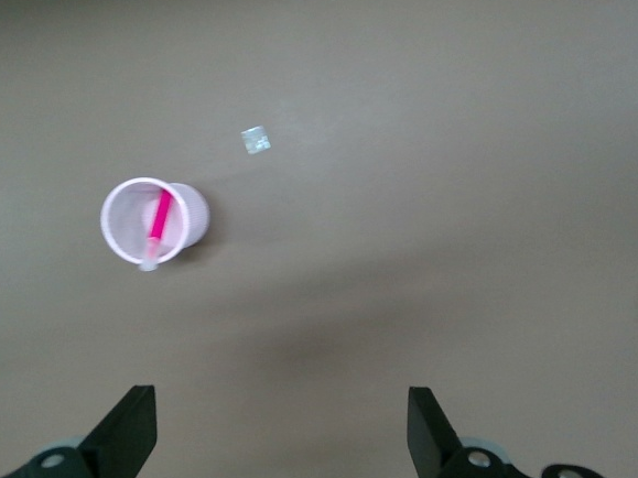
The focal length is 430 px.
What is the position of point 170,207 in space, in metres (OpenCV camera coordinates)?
(-0.181, -0.038, 0.515)

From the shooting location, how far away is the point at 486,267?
53.7 cm

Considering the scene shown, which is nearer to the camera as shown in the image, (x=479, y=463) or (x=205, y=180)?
(x=479, y=463)

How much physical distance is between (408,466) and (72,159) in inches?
23.01

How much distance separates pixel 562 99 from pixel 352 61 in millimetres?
258

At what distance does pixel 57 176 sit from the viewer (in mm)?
520

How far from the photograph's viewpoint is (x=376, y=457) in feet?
1.854

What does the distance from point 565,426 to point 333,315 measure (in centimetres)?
34.0

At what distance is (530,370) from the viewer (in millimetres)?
553

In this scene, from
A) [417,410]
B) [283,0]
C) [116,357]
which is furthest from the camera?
[116,357]

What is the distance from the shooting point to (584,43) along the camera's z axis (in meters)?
0.507

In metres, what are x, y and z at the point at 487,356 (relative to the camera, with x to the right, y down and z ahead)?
(0.216, 0.150, 0.550)

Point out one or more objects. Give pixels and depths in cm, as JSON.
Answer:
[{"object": "pink cup", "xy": [192, 214], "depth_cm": 46.3}, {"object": "pink marker", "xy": [161, 217], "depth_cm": 45.4}]

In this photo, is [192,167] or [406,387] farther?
[406,387]

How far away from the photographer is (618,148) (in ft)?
1.711

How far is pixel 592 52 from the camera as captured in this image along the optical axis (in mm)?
508

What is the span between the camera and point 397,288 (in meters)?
0.539

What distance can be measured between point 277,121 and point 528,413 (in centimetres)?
49.3
